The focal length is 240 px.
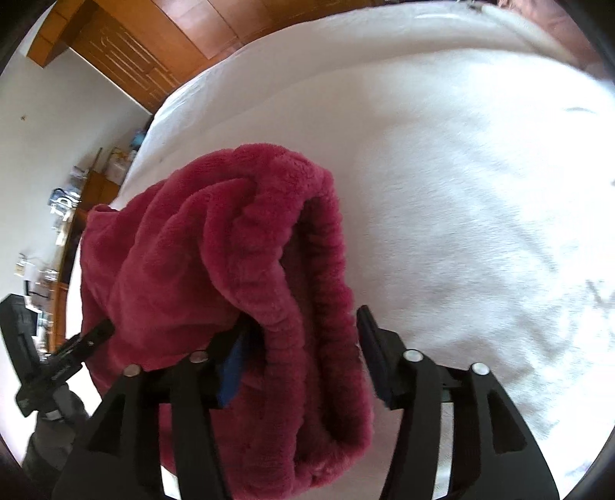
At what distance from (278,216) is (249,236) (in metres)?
0.012

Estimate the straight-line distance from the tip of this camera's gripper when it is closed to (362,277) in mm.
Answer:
46

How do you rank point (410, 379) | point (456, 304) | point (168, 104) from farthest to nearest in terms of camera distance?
point (168, 104) > point (456, 304) > point (410, 379)

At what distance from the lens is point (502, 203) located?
0.119 m

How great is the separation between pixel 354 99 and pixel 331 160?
75mm

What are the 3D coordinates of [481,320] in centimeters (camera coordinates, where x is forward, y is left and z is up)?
(11.3, -10.9, -3.9)

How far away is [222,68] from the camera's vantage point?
0.726 metres

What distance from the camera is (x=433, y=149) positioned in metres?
0.146

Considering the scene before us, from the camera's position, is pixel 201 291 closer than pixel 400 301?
Yes

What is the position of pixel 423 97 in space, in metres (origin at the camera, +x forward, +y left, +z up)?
(0.156, -0.105, 0.142)

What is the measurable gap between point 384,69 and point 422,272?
8.16 inches

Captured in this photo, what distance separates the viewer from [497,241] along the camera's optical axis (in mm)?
118

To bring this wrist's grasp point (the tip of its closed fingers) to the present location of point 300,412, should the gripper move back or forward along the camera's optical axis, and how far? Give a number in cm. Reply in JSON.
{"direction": "back", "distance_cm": 3.8}

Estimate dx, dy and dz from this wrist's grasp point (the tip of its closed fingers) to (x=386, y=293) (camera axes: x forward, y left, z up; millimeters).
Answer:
(12, -49, 14)

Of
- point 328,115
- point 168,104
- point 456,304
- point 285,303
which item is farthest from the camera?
point 168,104

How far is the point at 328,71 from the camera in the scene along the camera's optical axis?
0.221 metres

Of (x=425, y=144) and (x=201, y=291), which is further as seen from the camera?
(x=425, y=144)

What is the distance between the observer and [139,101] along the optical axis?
90.07 inches

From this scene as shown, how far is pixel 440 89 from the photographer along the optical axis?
5.94 inches

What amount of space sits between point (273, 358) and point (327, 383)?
0.099 feet

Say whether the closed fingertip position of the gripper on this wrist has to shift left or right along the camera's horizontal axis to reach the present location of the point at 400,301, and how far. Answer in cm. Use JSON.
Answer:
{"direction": "right", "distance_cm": 5.8}

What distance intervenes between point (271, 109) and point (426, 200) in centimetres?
22.8

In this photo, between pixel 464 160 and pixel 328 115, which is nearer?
pixel 464 160

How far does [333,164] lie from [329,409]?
0.166 metres

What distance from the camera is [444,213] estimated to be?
0.136 metres

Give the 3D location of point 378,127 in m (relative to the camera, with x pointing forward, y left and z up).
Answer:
(0.166, -0.059, 0.106)

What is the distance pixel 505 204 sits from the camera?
4.65 inches
